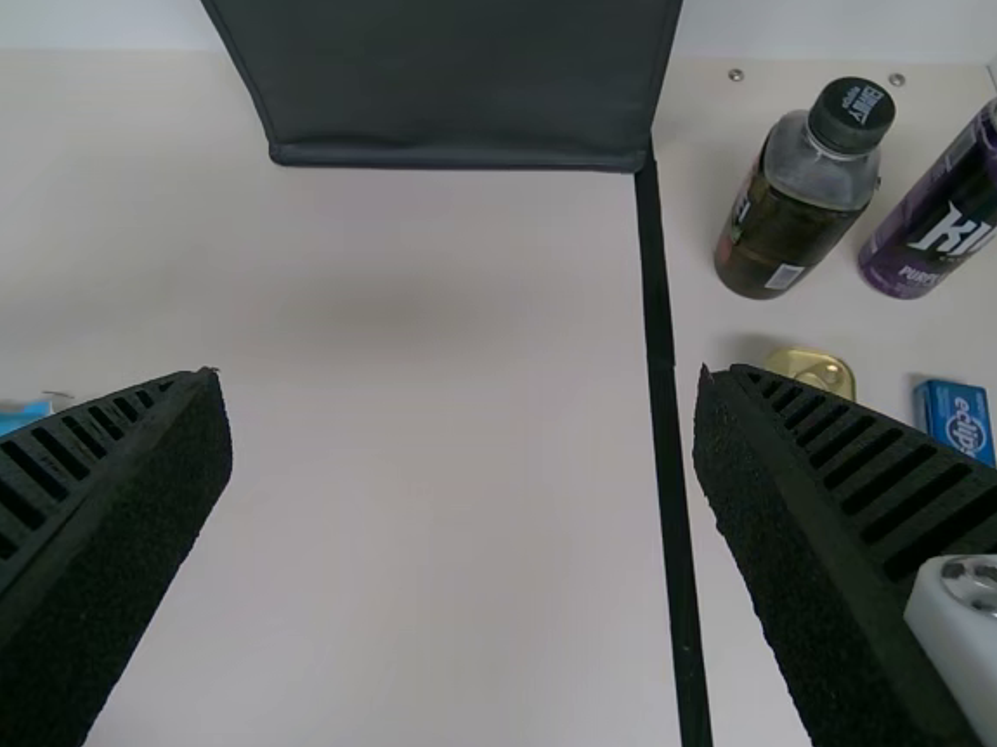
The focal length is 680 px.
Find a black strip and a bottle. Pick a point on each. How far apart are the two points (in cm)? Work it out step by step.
Black strip: pixel (692, 699), depth: about 38.9 cm
Bottle: pixel (812, 179), depth: about 38.5 cm
Offset across the image: about 30.5 cm
Depth offset = 38.9 - 38.5 = 0.4 cm
Straight-line distance = sqrt(offset across the image^2 + depth offset^2) = sqrt(30.5^2 + 0.4^2) = 30.5 cm
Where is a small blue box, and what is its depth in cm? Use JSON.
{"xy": [951, 411], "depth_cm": 43.3}
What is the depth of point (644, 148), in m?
0.534
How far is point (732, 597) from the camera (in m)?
0.412
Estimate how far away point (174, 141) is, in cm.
55.4
